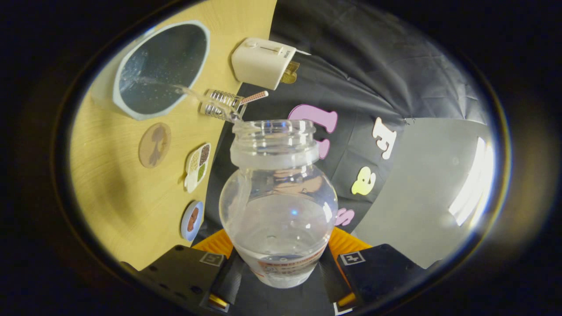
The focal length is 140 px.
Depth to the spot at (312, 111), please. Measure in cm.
Around 75.9 centimeters.
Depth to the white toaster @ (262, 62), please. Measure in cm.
Around 27.0 centimeters.
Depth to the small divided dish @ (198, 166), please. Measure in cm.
Around 36.3 centimeters.
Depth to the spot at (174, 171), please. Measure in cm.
Around 25.1 centimeters.
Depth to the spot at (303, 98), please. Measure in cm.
Around 72.6 centimeters.
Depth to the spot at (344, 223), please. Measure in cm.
Around 108.9 centimeters.
